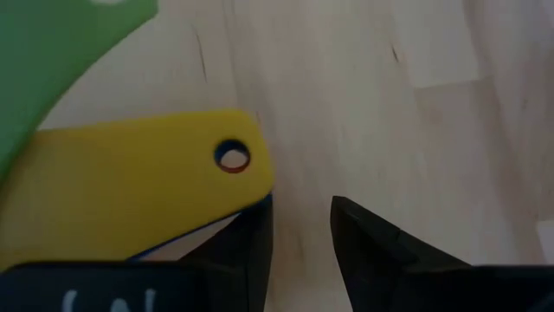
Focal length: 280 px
To land the fingertips on the yellow handle at pixel <130, 191>, translate the gripper 4 centimeters left, 3 centimeters up and 5 centimeters back.
